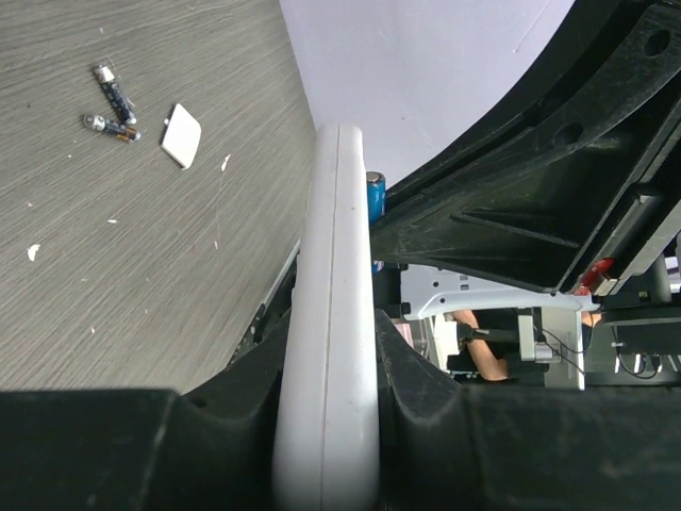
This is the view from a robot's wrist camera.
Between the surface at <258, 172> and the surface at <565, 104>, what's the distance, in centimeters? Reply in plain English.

Roughly 42.3cm in a straight line.

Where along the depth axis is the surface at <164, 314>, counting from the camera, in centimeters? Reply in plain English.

Looks like 36.2cm.

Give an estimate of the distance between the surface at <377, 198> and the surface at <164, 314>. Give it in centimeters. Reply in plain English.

My estimate is 25.6cm.

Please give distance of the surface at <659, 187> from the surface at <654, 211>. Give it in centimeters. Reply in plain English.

My estimate is 0.8cm.

